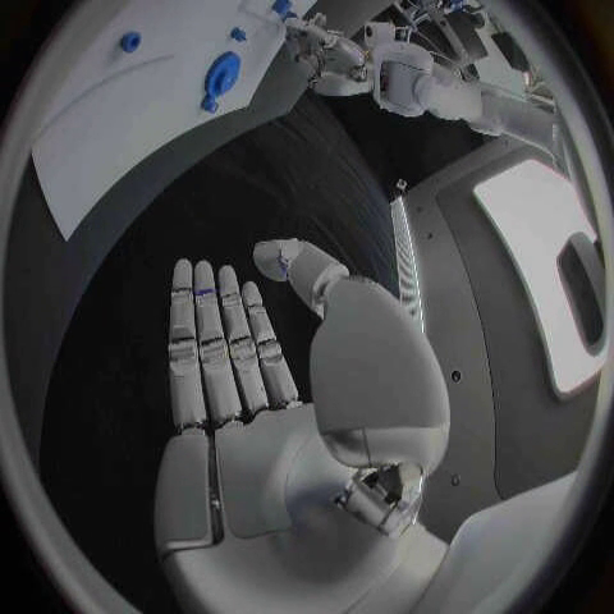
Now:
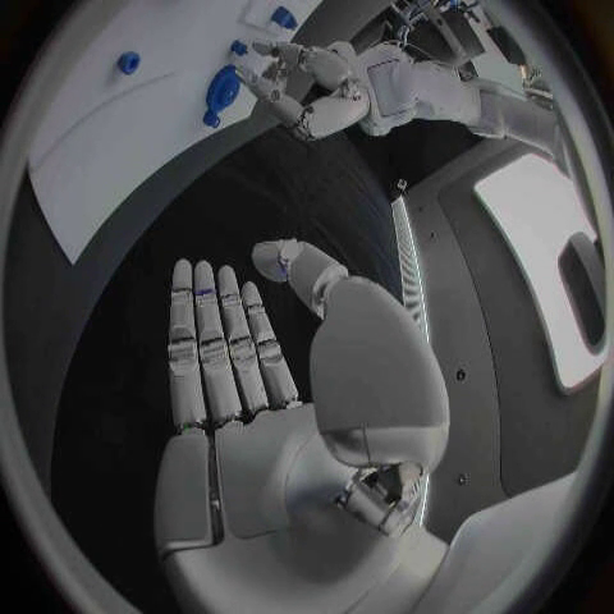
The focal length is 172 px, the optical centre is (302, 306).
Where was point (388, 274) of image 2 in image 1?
[386, 274]
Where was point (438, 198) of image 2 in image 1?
[437, 200]
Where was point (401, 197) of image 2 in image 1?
[400, 197]
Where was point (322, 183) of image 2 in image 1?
[322, 180]
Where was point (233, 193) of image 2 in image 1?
[231, 186]
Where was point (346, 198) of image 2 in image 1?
[345, 196]
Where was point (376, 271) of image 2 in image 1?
[375, 271]
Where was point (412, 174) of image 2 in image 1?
[412, 175]
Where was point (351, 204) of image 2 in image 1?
[350, 202]
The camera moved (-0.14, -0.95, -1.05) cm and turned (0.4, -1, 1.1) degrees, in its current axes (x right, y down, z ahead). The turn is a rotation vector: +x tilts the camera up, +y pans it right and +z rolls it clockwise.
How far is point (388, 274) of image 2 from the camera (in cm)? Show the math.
Same point in image 1: (386, 274)
Lens distortion: too large to triangulate
Estimated depth: about 149.0 cm
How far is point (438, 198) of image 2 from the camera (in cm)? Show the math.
Same point in image 1: (437, 200)
Lens distortion: too large to triangulate
Estimated depth: about 172.3 cm
